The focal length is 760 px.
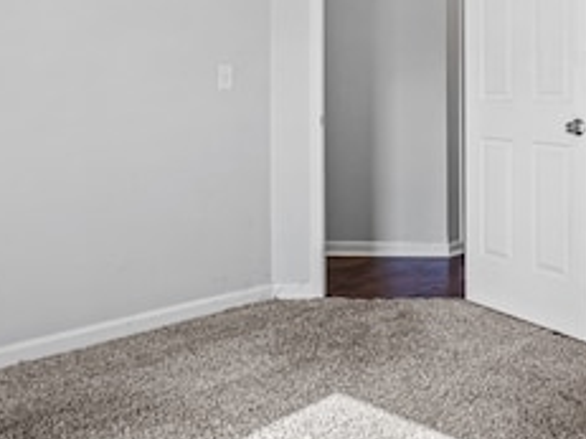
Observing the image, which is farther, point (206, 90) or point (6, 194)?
point (206, 90)

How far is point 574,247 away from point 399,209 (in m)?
1.90

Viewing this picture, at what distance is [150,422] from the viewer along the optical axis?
104 inches

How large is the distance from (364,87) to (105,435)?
3.21 metres

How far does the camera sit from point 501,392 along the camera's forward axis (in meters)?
2.81

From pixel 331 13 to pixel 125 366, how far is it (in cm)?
293

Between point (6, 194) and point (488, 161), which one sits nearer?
point (6, 194)

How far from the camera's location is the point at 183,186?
3681 mm

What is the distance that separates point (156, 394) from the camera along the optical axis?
289 centimetres

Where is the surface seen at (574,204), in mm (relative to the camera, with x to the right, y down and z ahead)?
(1240, -76, 3317)

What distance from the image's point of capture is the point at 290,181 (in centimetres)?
399

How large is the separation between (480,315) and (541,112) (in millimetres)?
1010

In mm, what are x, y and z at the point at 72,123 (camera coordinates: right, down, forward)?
(-929, -422, 3260)

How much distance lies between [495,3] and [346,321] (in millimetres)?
1673

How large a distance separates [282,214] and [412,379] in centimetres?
135

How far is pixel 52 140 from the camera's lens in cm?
321

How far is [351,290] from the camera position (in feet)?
14.0

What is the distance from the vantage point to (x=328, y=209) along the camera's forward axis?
5.29m

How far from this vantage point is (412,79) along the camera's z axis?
5.05m

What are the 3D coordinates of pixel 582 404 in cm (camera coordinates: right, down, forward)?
(100, 62, 269)
